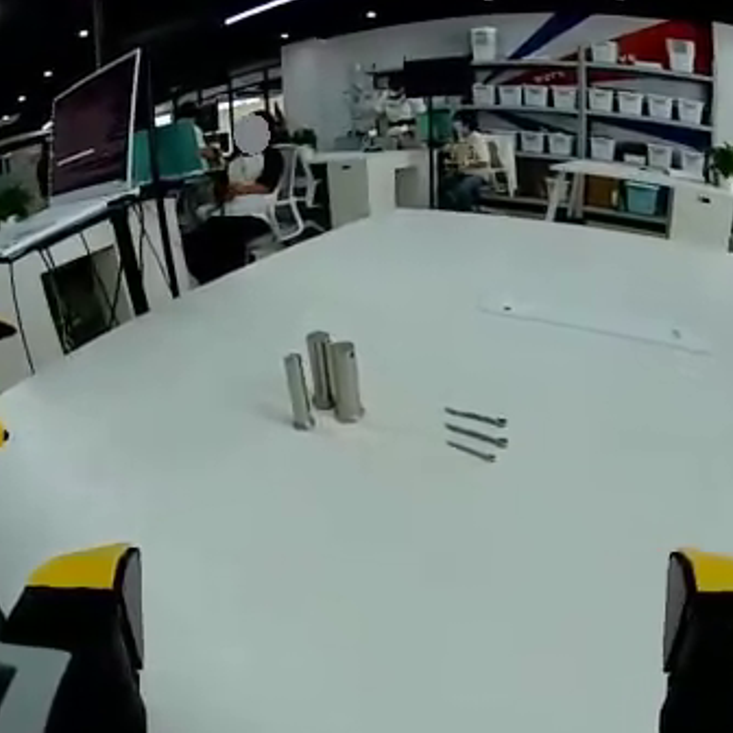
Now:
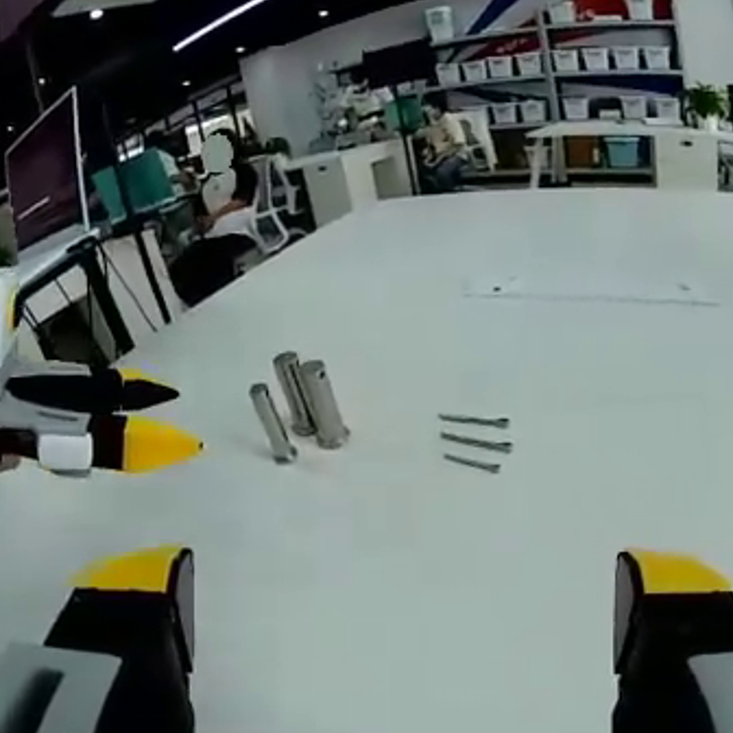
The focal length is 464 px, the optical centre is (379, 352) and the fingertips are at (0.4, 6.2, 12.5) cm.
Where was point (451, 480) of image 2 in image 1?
[454, 466]
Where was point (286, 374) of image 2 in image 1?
[317, 350]
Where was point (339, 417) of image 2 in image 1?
[357, 396]
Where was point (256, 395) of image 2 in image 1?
[289, 364]
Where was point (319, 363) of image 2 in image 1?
[350, 344]
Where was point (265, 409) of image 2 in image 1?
[295, 377]
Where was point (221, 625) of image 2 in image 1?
[235, 572]
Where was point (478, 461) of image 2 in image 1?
[477, 450]
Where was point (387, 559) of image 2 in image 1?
[391, 522]
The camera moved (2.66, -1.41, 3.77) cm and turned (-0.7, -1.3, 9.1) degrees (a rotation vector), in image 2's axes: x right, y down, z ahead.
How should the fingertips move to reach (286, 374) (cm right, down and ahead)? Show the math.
In image 1: (317, 350)
Lens distortion: small
Corrected for the turn = (317, 350) rotated by (0.7, 1.3, -9.1) degrees = (328, 353)
Shift in x = 328 - 286 = 42 px
Pixels from centre = 328 - 379 = -51 px
Depth = (focal length * move right - pixels from centre * move ahead) / shift = (464 * 2.66 - (-51) * 3.77) / 42 = (1234.24 - (-192.27)) / 42 = 1426.51 / 42 = 34.0 cm
Right of the camera = (x - centre x) * depth / focal length = (286 - 379) * 34.0 / 464 = -6.8 cm
Down from the camera = (y - centre y) * depth / focal length = (374 - 352) * 34.0 / 464 = 1.6 cm
From the fingertips = (right, down, depth) - fingertips = (-6.8, 1.6, 34.0) - (0.4, 6.2, 12.5) = (-7.2, -4.6, 21.5) cm
Between the fingers? no
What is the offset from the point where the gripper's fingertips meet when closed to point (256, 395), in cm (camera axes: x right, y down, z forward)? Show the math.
In image 1: (289, 364)
Lens distortion: small
Corrected for the turn = (289, 364) rotated by (0.7, 1.3, -9.1) degrees = (302, 372)
Shift in x = 302 - 256 = 46 px
Pixels from centre = 302 - 379 = -77 px
Depth = (focal length * move right - pixels from centre * move ahead) / shift = (464 * 2.66 - (-77) * 3.77) / 46 = (1234.24 - (-290.29)) / 46 = 1524.53 / 46 = 33.1 cm
Right of the camera ≈ -9.0 cm
Down from the camera ≈ 3.2 cm
From the fingertips = (right, down, depth) - fingertips = (-9.0, 3.2, 33.1) - (0.4, 6.2, 12.5) = (-9.4, -3.0, 20.6) cm
Between the fingers? no
